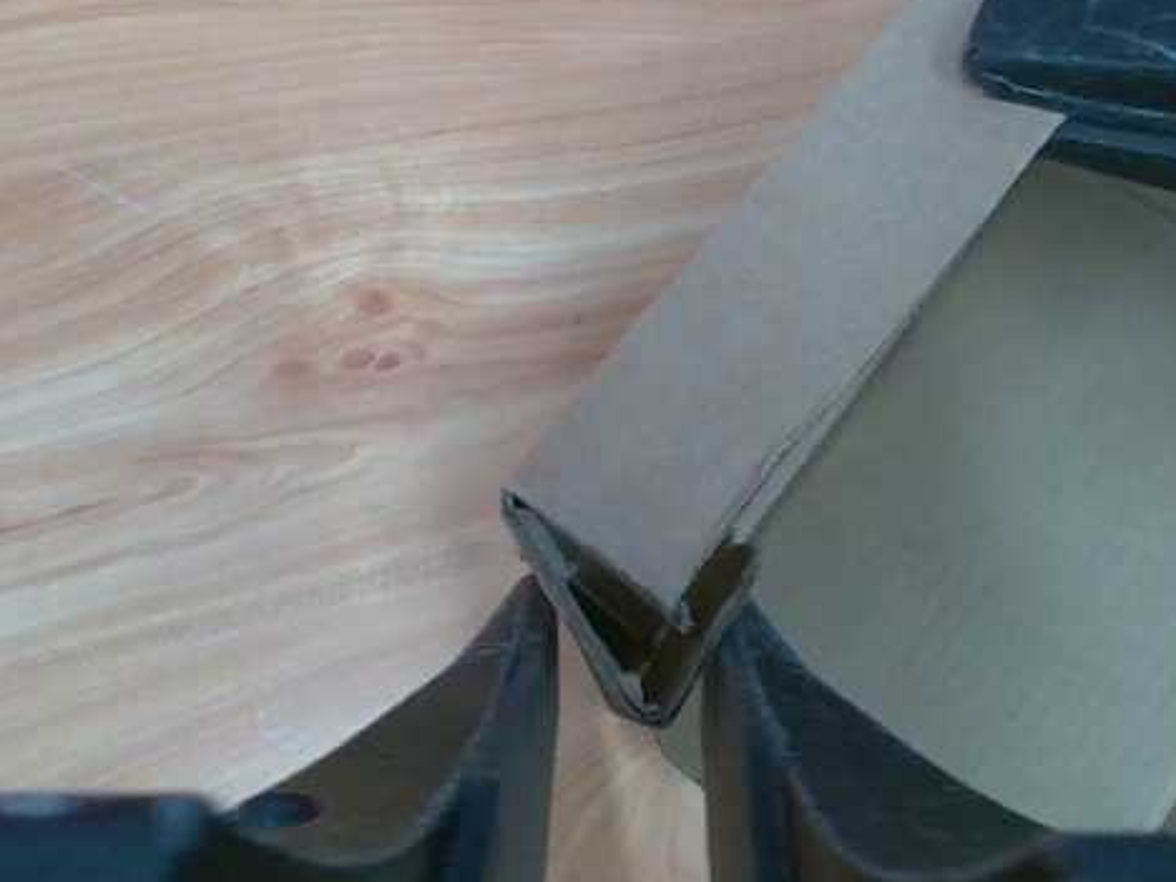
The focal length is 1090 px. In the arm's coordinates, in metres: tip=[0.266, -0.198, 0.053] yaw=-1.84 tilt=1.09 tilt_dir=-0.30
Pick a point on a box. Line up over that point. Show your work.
Box: pixel (1111, 471)
Spot straight below the gripper: (629, 602)
Gap right in the image: about 0.089 m
Gap up in the image: about 0.028 m
Image right, in the arm's axes = (cos(yaw), sin(yaw)) = (cos(-1.84), sin(-1.84)) = (-0.266, -0.964)
Image up, in the arm's axes = (-sin(yaw), cos(yaw)) = (0.964, -0.266)
Move = gap right * image right + gap up * image up = 0.089 * (-0.266, -0.964) + 0.028 * (0.964, -0.266) = (0.003, -0.093) m
New position = tip + move = (0.266, -0.198) + (0.003, -0.093) = (0.269, -0.291) m
Distance to move = sqrt(0.003^2 + (-0.093)^2) = 0.093 m
Already lined up (within 0.02 m)? 0.093 >= 0.02, so no
